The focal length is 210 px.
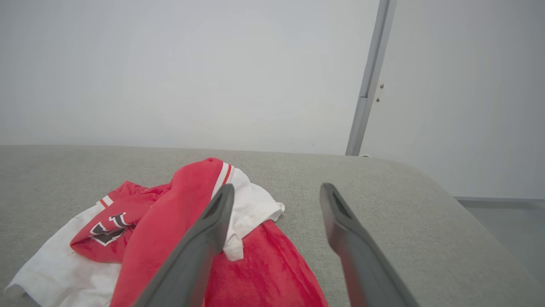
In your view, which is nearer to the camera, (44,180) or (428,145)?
(44,180)

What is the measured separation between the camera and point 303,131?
0.589 metres

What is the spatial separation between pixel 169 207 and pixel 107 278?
0.097 meters

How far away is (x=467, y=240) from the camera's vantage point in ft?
0.802

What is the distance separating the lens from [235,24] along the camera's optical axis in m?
0.467

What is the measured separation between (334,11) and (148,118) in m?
0.527

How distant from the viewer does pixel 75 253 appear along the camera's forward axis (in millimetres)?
188

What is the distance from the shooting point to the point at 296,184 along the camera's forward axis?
0.325m

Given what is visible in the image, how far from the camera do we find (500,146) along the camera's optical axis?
0.681m

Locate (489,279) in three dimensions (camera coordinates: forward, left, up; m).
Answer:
(0.200, -0.222, -0.129)

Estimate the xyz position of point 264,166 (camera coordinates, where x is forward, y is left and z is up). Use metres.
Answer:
(0.369, 0.012, -0.025)

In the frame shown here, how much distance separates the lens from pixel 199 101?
0.542 m

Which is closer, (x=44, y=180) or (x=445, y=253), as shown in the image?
(x=445, y=253)

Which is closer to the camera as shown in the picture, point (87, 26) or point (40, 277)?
point (40, 277)

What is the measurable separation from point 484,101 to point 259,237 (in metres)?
0.805

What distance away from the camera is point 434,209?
0.294m

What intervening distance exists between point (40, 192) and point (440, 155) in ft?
3.263
